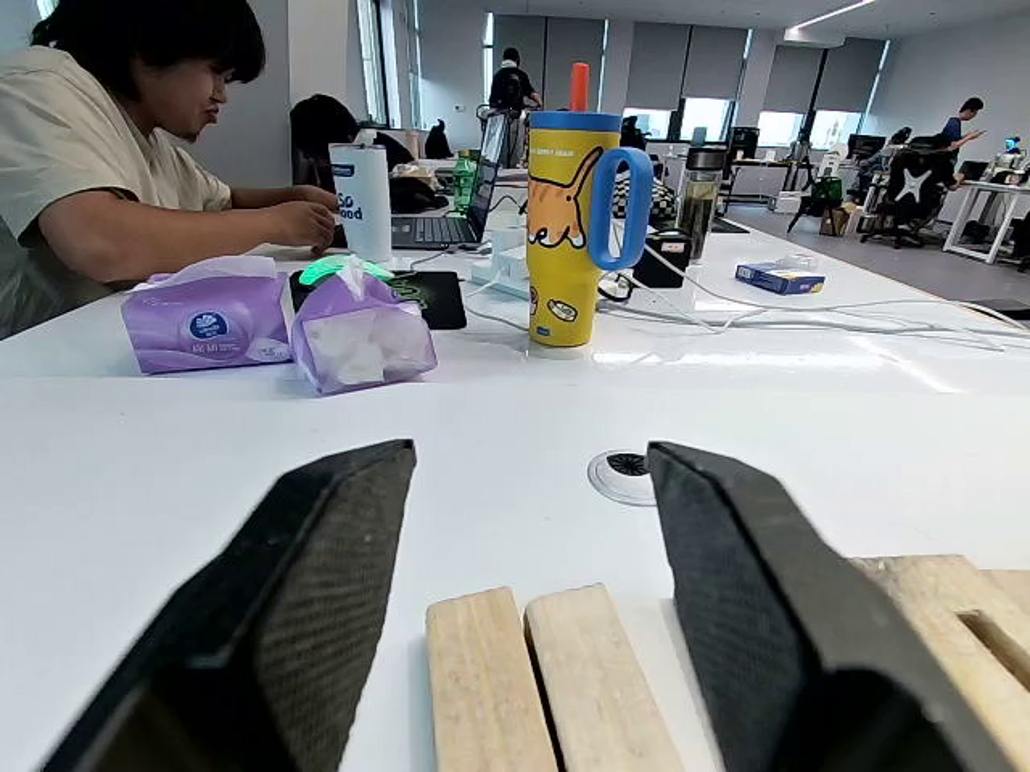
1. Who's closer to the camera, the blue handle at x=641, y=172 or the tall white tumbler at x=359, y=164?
Should be the blue handle.
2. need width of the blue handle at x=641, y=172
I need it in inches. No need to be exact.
Around 2 inches across.
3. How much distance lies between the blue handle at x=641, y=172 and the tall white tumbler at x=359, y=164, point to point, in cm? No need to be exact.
approx 52 centimetres
